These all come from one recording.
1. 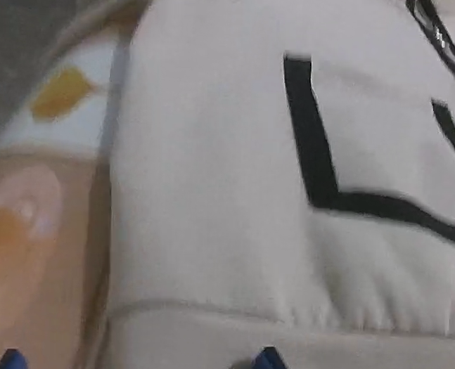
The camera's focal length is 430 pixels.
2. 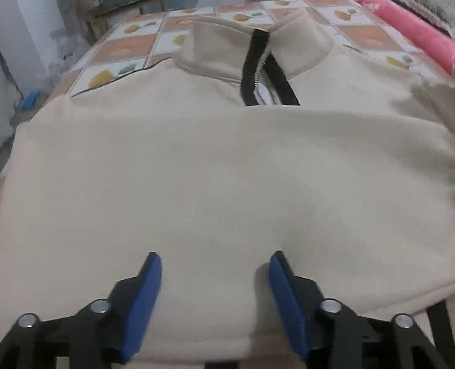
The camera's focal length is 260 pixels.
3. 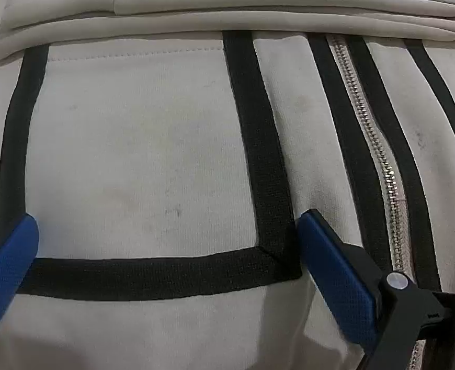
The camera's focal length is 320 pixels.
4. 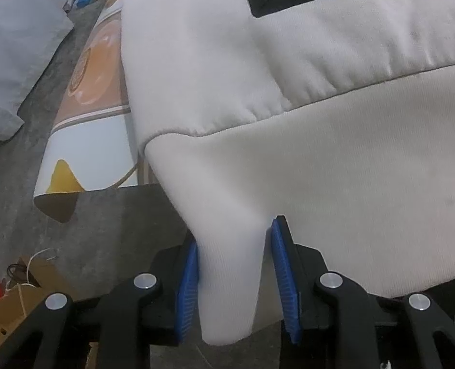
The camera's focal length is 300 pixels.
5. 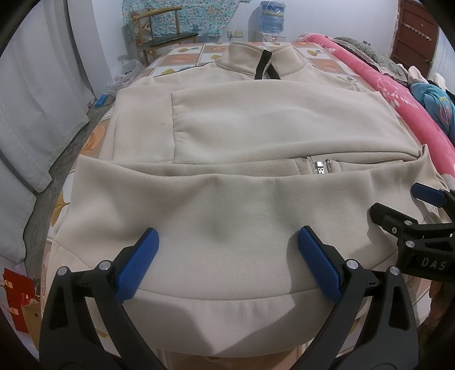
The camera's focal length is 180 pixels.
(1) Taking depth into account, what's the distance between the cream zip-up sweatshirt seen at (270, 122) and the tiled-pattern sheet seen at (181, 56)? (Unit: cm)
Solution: I get 35.6 cm.
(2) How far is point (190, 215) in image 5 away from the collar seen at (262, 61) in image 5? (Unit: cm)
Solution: I get 26.4 cm.
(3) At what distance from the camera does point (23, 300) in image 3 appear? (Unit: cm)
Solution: Estimated at 9.7 cm.
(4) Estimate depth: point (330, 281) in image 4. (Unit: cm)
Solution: The depth is 7.6 cm.
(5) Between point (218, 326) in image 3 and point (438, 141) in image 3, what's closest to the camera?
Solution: Should be point (218, 326) in image 3.
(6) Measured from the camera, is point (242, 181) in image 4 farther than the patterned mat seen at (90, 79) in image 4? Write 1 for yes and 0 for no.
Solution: 0
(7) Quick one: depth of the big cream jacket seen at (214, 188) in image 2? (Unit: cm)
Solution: Roughly 14.9 cm from the viewpoint.
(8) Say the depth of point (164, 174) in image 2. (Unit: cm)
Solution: It's 15.3 cm away.
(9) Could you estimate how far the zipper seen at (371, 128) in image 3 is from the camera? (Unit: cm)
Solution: 14.4 cm, roughly.
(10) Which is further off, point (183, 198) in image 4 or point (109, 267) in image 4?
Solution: Point (109, 267) in image 4 is the farther one.
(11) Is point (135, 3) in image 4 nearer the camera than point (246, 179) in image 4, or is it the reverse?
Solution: Point (246, 179) in image 4 is closer to the camera.
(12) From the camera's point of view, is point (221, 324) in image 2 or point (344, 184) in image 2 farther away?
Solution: Point (344, 184) in image 2 is farther.
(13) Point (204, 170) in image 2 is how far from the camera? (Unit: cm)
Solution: Around 15.6 cm.
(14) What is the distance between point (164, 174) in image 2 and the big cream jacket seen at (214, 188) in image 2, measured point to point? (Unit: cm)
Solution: I'd say 3.2 cm.
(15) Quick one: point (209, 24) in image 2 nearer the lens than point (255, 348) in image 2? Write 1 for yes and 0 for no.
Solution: 0
